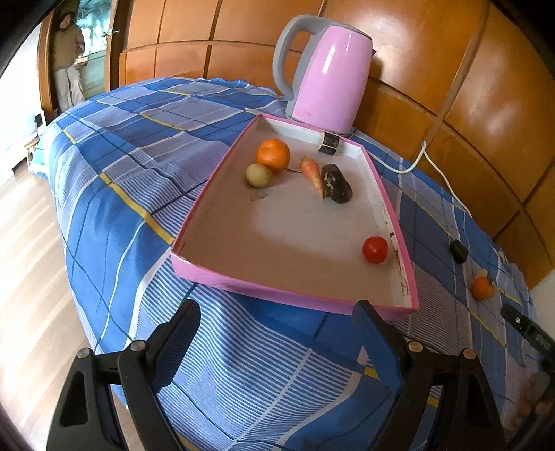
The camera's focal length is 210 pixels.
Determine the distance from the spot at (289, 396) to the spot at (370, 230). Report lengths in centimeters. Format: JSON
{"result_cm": 18.6}
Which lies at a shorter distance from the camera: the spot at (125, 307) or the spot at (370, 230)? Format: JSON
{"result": "spot at (125, 307)"}
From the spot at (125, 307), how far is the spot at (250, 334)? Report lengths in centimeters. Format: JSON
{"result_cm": 11.7}
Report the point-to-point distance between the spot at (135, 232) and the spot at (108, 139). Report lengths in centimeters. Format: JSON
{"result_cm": 23.0}
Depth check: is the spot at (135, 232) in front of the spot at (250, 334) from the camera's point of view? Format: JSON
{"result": false}
